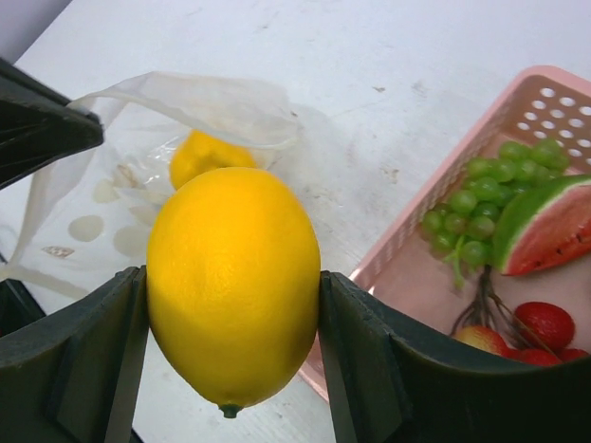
How wide is the yellow round fruit at pixel 231,249 from the gripper's point of view? Use centimeters. 5.4cm
How long does the yellow round fruit at pixel 231,249 measure from end to end? Use centimeters. 8.0cm
depth from camera for the pink basket
Use centimeters. 31.9cm
What's the depth to the yellow round fruit at pixel 231,249? Use centimeters. 12.0cm
